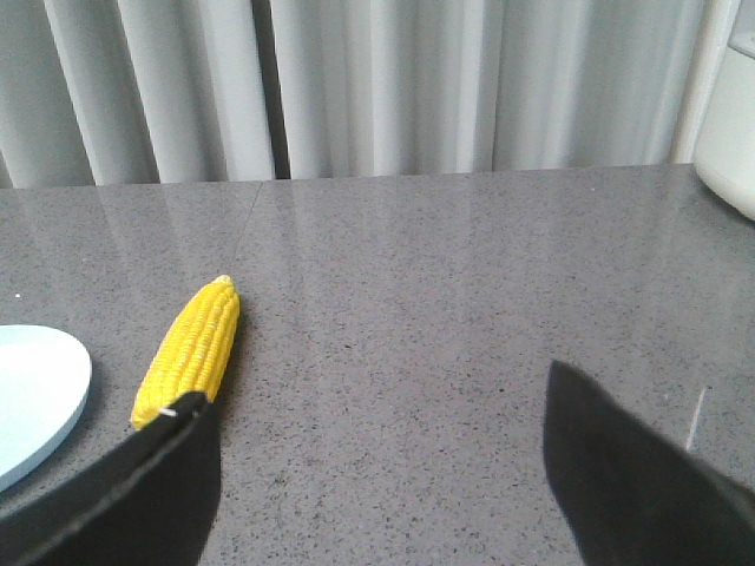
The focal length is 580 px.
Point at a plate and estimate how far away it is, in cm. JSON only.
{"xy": [45, 364], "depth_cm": 45.4}
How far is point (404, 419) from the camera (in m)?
0.402
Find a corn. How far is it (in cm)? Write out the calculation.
Position in the image: (190, 360)
Endpoints: (162, 342), (223, 372)
Size in pixels = √((223 − 162)² + (372 − 342)²) = 68 px
Real size ≈ 4.9 cm
Distance from the camera = focal length × real size / size in pixels = 580 × 4.9 / 68 = 41.8 cm
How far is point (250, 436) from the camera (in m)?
0.393
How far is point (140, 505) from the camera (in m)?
0.082
